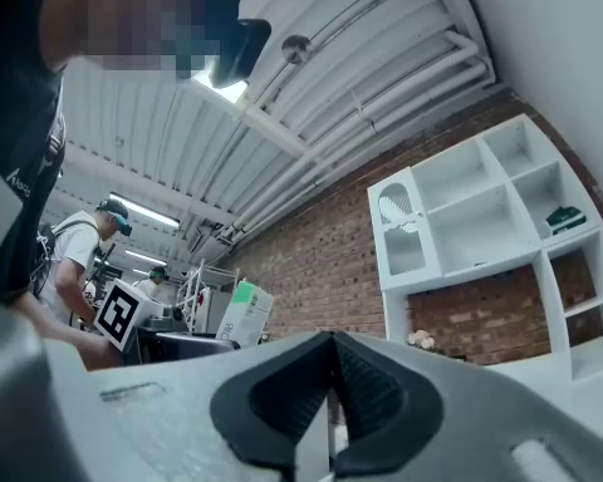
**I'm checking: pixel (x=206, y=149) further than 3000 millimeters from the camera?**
no

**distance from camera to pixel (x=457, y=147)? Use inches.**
30 inches

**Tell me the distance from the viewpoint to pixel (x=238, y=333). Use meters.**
0.20 meters

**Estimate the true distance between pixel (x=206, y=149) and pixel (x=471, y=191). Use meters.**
2.80 meters

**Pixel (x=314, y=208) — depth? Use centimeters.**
222 centimeters

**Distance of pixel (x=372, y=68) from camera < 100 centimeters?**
no

